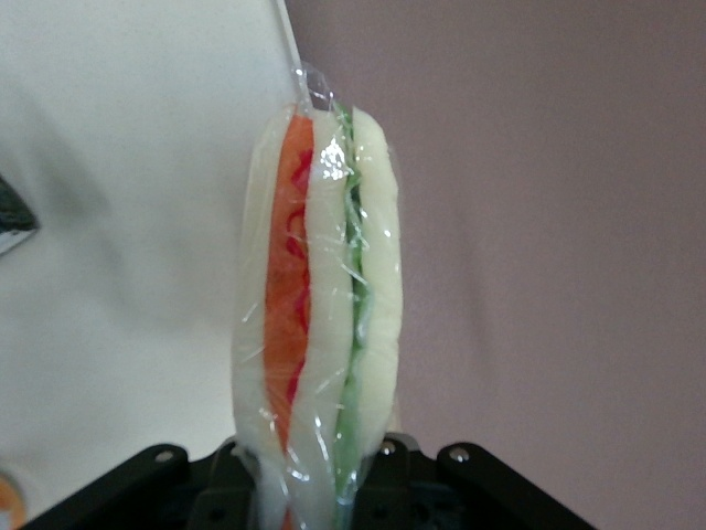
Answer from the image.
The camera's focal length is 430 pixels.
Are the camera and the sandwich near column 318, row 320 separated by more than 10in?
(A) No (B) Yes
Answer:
(A)
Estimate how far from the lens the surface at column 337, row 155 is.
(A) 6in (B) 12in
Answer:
(A)
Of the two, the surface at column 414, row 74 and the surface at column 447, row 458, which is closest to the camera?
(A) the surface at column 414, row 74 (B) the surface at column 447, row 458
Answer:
(B)
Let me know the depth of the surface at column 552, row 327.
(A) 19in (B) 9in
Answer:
(B)
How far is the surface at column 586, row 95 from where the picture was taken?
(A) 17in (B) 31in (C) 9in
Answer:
(C)
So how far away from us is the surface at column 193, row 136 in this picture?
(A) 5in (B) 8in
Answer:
(B)
